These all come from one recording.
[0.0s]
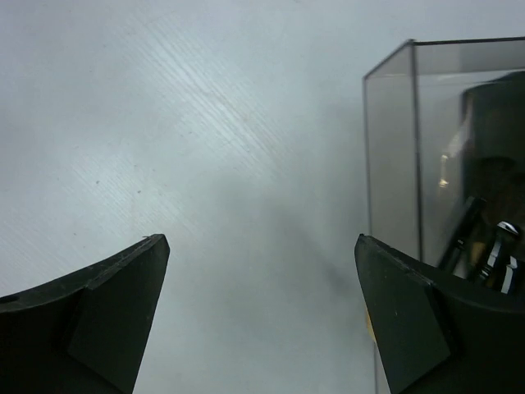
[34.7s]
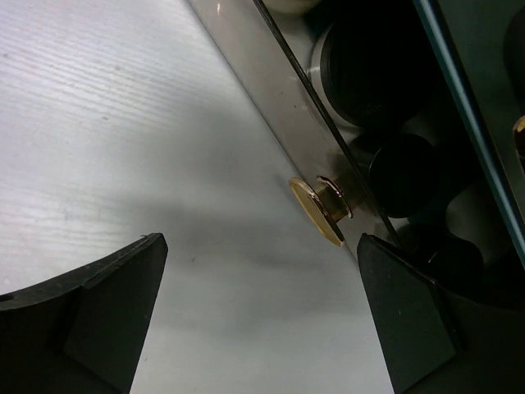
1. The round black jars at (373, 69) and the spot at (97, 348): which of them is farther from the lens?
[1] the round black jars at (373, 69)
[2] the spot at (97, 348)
[1] the round black jars at (373, 69)
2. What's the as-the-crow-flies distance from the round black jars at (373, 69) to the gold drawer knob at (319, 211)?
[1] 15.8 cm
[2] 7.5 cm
[2] 7.5 cm
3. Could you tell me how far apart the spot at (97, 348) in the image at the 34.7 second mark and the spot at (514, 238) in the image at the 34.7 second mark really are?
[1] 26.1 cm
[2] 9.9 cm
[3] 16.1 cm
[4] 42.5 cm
[3] 16.1 cm
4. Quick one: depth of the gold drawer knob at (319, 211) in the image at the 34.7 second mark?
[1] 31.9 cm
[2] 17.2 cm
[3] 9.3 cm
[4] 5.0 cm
[2] 17.2 cm
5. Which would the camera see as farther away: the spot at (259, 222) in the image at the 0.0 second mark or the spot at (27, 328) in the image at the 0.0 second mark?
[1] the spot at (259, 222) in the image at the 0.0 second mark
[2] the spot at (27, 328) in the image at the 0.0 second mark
[1] the spot at (259, 222) in the image at the 0.0 second mark
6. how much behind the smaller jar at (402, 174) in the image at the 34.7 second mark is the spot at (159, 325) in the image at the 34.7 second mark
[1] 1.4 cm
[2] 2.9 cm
[2] 2.9 cm
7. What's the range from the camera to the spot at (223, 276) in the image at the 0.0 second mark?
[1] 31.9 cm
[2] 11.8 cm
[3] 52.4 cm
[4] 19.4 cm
[1] 31.9 cm
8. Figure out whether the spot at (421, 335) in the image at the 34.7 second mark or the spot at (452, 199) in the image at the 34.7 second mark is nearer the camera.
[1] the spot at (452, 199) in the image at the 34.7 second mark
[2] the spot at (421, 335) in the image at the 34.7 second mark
[2] the spot at (421, 335) in the image at the 34.7 second mark
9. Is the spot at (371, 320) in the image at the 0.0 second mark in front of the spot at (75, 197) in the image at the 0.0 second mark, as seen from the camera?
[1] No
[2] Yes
[2] Yes
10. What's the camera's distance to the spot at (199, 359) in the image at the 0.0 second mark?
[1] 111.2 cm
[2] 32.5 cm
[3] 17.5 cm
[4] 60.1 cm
[2] 32.5 cm
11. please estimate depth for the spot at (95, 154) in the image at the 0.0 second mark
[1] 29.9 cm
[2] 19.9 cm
[1] 29.9 cm
